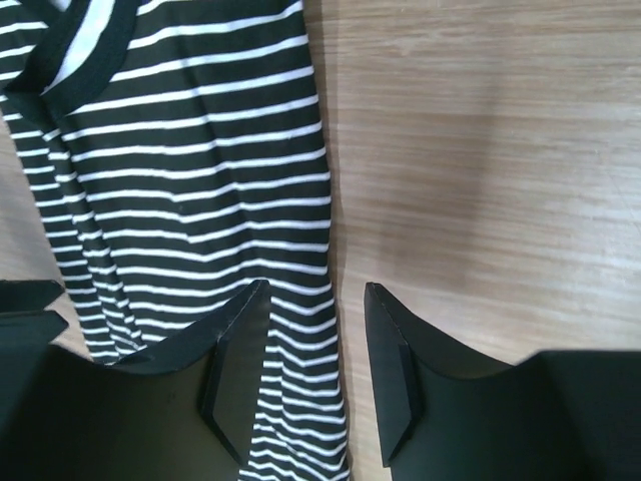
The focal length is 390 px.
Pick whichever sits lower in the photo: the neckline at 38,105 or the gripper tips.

the gripper tips

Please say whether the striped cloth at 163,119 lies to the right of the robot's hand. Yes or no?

no

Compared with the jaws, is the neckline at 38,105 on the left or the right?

left

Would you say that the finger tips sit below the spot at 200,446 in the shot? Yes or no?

no

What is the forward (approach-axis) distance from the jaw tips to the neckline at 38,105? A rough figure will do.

86 millimeters

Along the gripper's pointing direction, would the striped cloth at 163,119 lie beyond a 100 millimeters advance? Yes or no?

no

